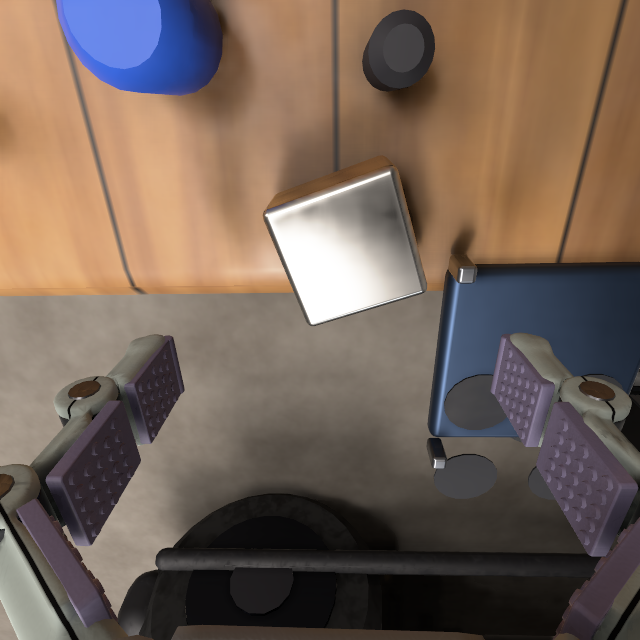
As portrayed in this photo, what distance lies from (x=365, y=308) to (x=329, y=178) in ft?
0.170

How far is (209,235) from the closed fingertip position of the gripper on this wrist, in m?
0.088

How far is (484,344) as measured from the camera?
197 mm

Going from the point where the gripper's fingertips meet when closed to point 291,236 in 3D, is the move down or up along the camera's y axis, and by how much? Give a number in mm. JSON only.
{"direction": "up", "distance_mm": 44}

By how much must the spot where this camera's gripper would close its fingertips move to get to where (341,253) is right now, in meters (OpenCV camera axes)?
(0.003, -0.038, 0.011)

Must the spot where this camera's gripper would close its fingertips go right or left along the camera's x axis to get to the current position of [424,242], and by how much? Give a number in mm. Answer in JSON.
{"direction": "right", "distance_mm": 42}

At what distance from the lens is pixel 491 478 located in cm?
23.6

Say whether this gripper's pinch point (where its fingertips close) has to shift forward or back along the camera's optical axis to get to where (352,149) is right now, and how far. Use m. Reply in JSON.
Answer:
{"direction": "forward", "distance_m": 0.027}

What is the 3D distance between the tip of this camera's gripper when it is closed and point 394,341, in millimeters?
1069

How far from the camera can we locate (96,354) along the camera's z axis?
1242 millimetres

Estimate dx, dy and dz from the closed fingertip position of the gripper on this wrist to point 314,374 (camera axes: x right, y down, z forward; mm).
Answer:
(-22, 152, 1110)

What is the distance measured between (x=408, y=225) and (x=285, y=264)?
4.7 centimetres

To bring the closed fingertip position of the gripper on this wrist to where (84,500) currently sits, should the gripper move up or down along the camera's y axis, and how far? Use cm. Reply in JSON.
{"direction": "down", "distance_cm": 2.6}

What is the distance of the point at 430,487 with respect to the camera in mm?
1458

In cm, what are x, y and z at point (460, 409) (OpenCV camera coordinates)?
(7.3, 4.7, 21.4)

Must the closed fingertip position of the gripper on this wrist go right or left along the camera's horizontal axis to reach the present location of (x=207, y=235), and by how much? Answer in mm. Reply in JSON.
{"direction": "left", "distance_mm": 56}

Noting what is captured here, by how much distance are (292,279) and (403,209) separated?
0.156 feet

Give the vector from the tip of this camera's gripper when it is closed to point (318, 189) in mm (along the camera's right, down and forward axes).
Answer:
(-5, -60, 4)

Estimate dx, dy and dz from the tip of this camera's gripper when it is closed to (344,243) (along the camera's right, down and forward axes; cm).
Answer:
(0.4, -4.2, 0.9)

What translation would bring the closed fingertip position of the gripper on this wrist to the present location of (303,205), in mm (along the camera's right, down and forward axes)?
(-11, -54, 3)
